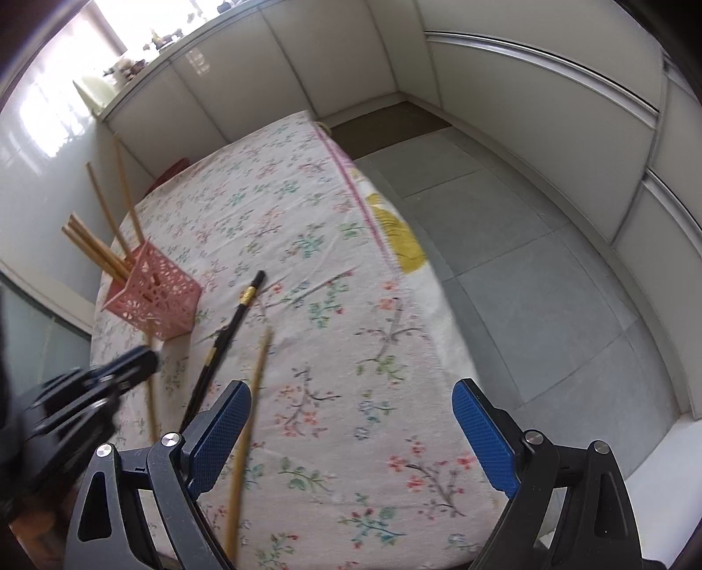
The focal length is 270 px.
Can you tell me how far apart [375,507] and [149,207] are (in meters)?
0.78

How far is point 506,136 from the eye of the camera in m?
0.52

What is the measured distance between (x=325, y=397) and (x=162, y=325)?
20.9 cm

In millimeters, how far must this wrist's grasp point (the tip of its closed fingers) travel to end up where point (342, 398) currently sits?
55

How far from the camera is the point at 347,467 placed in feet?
0.50

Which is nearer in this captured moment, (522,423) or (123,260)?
(123,260)

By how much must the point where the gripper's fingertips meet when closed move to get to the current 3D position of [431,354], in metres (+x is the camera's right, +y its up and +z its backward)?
(0.050, 0.006, -0.039)

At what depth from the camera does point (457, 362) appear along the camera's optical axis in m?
0.17

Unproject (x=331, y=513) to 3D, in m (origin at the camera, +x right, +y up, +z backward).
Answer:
(-0.014, -0.135, -0.140)

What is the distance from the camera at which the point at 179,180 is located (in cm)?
52.9

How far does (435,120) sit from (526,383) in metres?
0.98

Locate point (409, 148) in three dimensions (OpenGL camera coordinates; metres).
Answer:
(0.192, 0.544, -0.791)

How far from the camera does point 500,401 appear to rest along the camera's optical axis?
1.318 feet

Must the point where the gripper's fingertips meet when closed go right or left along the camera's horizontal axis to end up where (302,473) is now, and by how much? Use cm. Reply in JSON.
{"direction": "left", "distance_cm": 3.6}

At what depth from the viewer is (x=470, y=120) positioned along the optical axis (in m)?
0.63

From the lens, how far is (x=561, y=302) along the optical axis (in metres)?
0.43

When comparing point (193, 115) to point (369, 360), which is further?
point (193, 115)

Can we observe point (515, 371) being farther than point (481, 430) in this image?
Yes

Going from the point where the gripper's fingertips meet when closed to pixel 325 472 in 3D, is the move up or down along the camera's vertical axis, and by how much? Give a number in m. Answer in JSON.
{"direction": "down", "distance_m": 0.073}

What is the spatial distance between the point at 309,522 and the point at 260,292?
20.6 cm

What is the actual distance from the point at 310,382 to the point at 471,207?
0.61 metres

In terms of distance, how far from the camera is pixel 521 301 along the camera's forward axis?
0.46 m

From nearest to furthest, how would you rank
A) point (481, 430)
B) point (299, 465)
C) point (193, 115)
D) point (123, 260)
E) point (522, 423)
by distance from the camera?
point (481, 430)
point (299, 465)
point (123, 260)
point (522, 423)
point (193, 115)

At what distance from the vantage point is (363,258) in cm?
22.5

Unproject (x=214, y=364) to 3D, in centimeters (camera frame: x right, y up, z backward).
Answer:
(-13.1, -5.3, -22.9)

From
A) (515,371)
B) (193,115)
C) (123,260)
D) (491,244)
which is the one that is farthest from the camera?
(193,115)

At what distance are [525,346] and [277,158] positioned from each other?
0.55m
